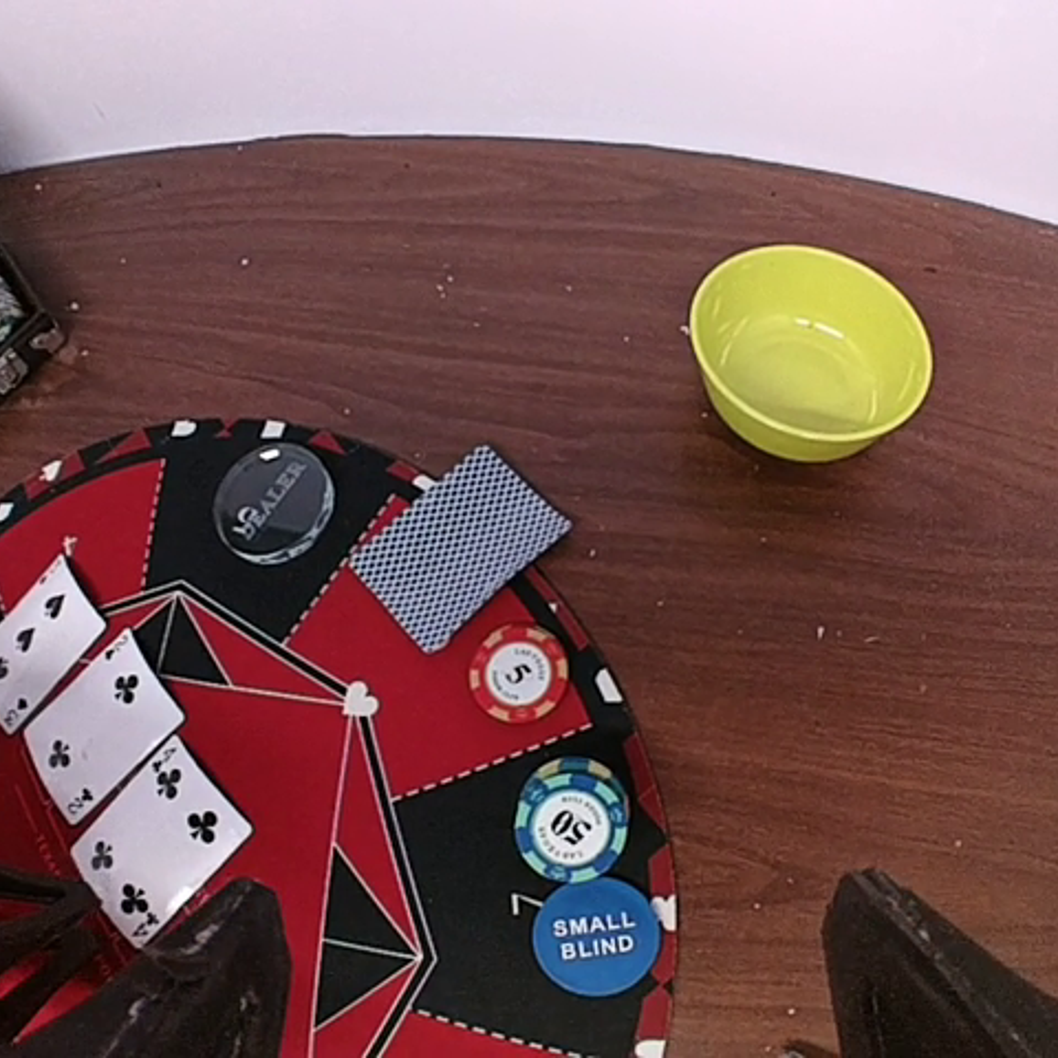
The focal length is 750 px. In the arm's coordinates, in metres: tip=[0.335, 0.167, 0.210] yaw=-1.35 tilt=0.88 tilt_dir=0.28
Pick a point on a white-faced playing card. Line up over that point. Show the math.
White-faced playing card: at (115, 715)
Spot straight below the gripper: (592, 890)
Error right in the picture ≈ -0.220 m
Error up in the picture ≈ 0.069 m
Picture right, in the arm's axes = (cos(yaw), sin(yaw)) = (cos(-1.35), sin(-1.35)) = (0.219, -0.976)
Picture up, in the arm's axes = (-sin(yaw), cos(yaw)) = (0.976, 0.219)
Move = error right * picture right + error up * picture up = -0.220 * (0.219, -0.976) + 0.069 * (0.976, 0.219) = (0.019, 0.230) m
Goal = tip + move = (0.335, 0.167) + (0.019, 0.230) = (0.354, 0.397) m
Length of the move = sqrt(0.019^2 + 0.230^2) = 0.231 m
Already lined up (within 0.02 m)? 0.231 >= 0.02, so no
